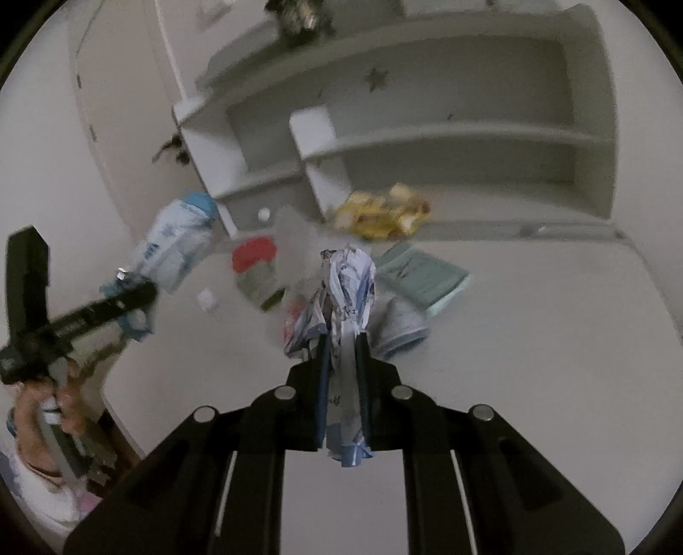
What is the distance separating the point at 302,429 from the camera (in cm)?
6.6

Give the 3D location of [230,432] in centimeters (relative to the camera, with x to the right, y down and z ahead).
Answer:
(-3.3, 4.5, 6.3)

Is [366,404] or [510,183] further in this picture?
[510,183]

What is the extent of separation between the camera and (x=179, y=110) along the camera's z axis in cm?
38.2

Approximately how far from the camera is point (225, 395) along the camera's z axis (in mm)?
220

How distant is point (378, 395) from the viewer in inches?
3.04

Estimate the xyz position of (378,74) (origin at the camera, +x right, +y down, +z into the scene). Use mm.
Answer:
(65, -368, 358)

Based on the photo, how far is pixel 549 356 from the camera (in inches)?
6.16

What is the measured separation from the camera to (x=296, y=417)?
0.231ft

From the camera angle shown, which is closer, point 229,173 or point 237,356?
point 237,356

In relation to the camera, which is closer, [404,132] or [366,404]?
[366,404]

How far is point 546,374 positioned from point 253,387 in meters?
0.252

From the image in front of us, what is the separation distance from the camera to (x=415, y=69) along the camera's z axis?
13.04 inches

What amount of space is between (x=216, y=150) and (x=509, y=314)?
613 millimetres

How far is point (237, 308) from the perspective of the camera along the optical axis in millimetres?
326

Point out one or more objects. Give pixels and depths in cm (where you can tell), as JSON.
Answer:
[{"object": "small white cap", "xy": [207, 299], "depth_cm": 36.8}, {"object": "yellow wrapper", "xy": [380, 211]}, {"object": "crumpled blue-and-white wrapper", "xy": [348, 290]}, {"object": "pale green booklet", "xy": [421, 273], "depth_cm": 25.0}, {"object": "green packet", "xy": [258, 286], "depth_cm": 33.1}, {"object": "red lid", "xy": [254, 254], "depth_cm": 40.6}]

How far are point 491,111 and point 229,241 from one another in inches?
22.80

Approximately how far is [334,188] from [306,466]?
443 mm
